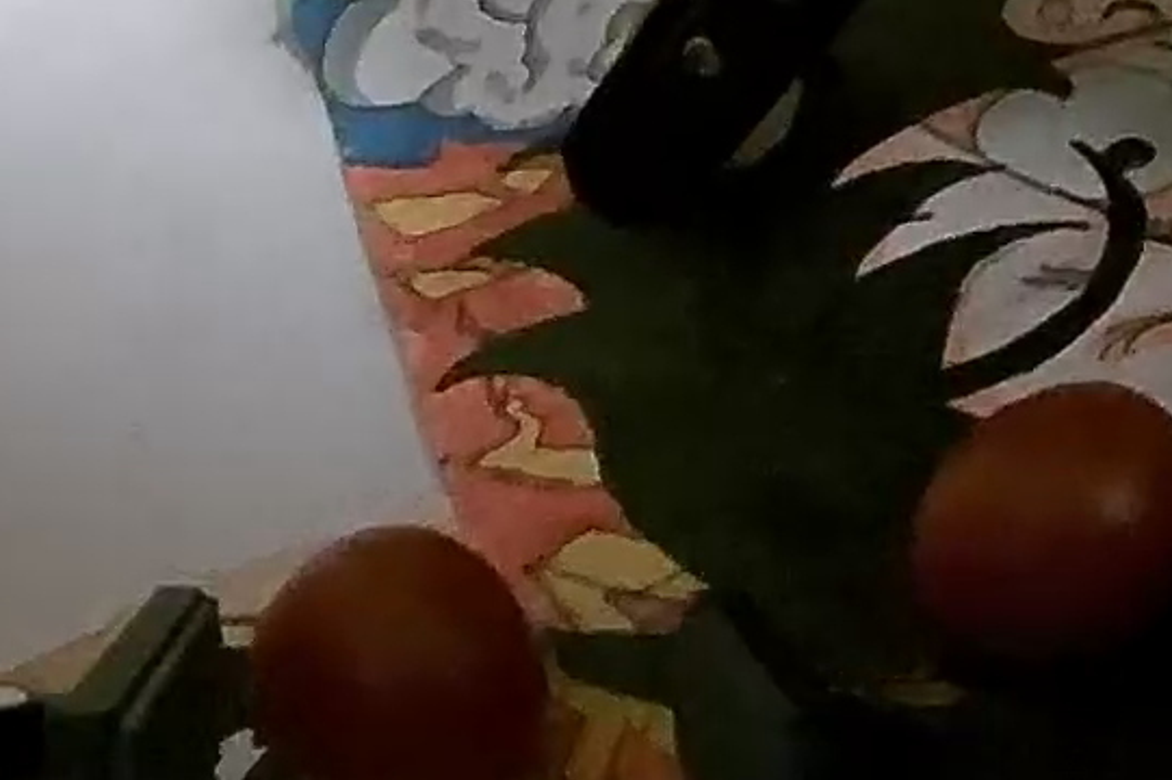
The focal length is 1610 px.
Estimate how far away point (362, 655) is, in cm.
16.2
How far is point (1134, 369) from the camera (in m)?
0.18
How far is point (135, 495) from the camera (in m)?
0.23
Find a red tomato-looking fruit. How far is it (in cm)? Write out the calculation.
Pixel: (397, 666)
Edges: (268, 610), (542, 730)
Apparent size = sqrt((542 - 268)**2 + (730 - 610)**2) = 299 px
True size ~ 3.2 cm
Depth = focal length * true size / apparent size = 1610 * 3.2 / 299 = 17.2 cm
